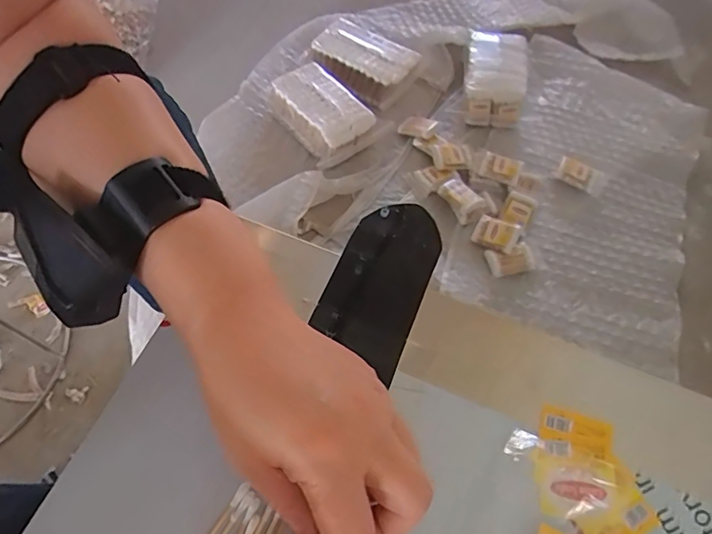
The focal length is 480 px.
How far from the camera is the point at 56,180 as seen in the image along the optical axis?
254 millimetres

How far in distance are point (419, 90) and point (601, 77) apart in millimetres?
388

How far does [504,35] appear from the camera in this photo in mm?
1044

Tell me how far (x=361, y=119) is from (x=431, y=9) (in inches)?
18.49

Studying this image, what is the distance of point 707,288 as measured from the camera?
2.788 feet

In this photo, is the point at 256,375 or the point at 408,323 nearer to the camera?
the point at 256,375

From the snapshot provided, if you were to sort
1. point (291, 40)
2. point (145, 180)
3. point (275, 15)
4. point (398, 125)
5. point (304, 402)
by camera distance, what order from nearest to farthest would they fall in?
point (304, 402)
point (145, 180)
point (398, 125)
point (291, 40)
point (275, 15)

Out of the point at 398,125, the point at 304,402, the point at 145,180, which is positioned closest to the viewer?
the point at 304,402

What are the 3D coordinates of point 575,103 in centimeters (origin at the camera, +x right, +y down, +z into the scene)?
(45.6, -33.9, 102.2)

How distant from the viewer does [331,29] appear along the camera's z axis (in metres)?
1.00

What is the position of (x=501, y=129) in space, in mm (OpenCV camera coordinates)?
(294, -280, 993)

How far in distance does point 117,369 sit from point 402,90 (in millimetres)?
758

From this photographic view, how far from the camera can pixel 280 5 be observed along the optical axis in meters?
1.47

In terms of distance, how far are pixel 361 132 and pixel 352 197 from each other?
0.12 m

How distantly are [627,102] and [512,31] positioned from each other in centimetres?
28.3

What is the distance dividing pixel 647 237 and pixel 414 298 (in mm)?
749

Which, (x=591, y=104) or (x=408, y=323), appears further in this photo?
(x=591, y=104)

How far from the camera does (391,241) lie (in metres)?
0.34

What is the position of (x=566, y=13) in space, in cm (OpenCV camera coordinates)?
(50.6, -61.2, 118.5)

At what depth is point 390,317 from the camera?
30.9 centimetres

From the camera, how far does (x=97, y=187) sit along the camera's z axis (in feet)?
0.80

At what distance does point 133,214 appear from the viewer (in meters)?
0.23

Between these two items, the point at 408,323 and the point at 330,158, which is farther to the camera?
the point at 330,158
